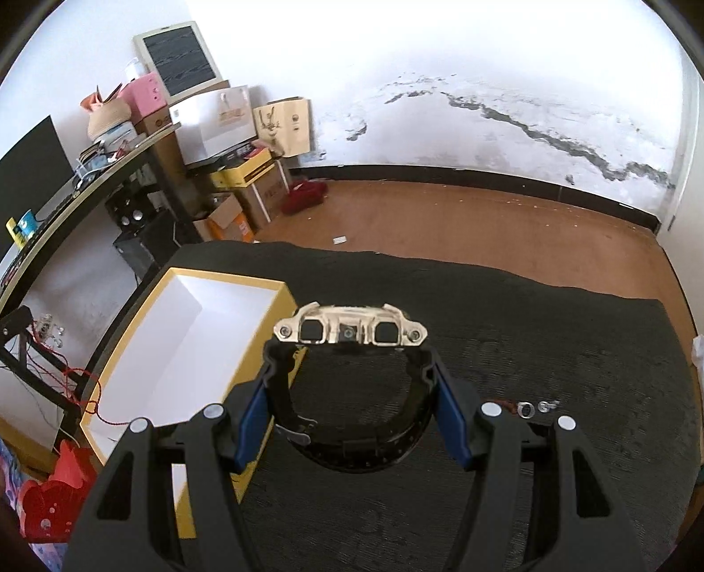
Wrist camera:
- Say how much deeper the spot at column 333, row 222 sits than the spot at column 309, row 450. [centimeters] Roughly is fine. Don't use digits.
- one hundred twenty-five centimetres
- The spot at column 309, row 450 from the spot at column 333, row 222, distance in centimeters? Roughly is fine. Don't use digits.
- one hundred thirty centimetres
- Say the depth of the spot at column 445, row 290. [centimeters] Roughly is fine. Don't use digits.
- thirty-nine centimetres
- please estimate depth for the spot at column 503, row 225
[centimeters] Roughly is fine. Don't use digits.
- one hundred eleven centimetres
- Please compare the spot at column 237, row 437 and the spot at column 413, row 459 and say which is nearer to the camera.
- the spot at column 237, row 437
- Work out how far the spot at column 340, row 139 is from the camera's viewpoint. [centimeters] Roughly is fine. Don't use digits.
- one hundred forty-two centimetres
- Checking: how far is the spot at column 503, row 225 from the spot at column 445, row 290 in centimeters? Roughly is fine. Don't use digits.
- ninety-seven centimetres
